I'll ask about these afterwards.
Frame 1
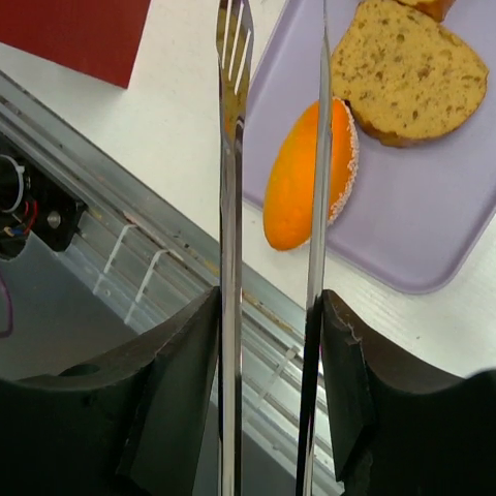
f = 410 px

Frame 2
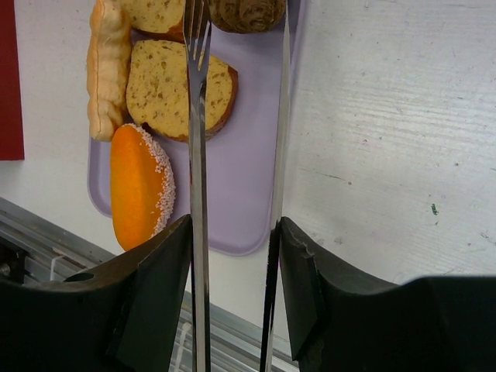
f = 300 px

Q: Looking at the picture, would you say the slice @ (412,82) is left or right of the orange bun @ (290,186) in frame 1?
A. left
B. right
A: B
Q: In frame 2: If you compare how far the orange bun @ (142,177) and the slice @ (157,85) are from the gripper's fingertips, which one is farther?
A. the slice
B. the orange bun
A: A
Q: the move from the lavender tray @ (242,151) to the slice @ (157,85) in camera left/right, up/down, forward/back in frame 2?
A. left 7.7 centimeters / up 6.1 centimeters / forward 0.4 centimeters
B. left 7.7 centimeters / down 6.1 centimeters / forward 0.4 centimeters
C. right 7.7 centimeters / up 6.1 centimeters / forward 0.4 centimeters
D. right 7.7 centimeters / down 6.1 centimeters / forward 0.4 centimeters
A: A
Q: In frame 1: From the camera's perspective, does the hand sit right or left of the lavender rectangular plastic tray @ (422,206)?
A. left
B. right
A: A
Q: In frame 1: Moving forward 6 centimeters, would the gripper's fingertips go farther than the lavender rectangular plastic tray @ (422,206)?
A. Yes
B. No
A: B
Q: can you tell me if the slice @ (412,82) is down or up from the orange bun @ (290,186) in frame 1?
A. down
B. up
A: B
